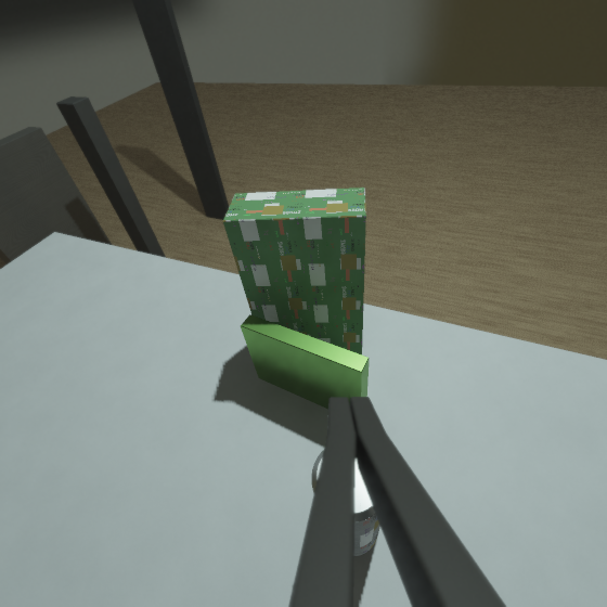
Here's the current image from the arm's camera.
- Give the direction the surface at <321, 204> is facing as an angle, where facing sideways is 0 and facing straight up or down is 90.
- 90 deg
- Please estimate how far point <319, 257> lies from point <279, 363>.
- 13.1 cm
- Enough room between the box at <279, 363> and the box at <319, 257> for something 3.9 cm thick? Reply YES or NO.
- NO
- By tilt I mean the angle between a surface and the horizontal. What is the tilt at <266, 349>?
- 90 deg
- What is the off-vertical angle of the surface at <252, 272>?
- 0 deg
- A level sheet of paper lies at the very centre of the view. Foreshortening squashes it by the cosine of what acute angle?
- 44 deg
